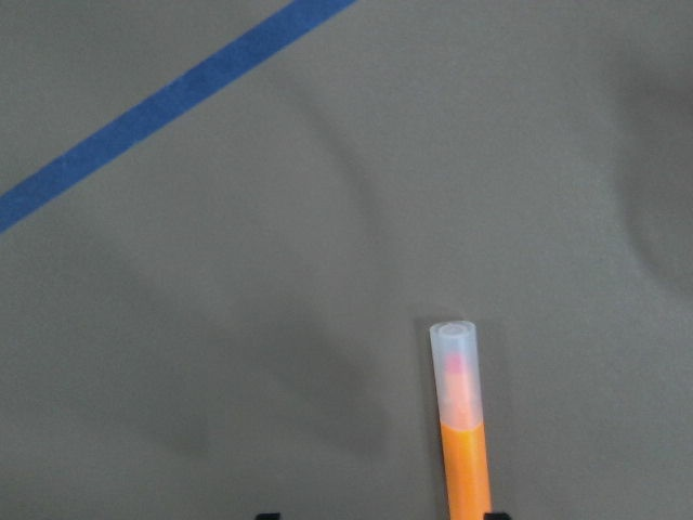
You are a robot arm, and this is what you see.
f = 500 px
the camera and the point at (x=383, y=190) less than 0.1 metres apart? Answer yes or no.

no

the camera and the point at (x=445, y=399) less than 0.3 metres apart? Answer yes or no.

yes

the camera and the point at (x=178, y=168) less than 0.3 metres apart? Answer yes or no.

yes

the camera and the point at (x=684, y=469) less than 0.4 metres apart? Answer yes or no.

yes

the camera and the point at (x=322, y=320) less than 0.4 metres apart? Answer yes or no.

yes

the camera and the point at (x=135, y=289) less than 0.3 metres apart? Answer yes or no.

yes

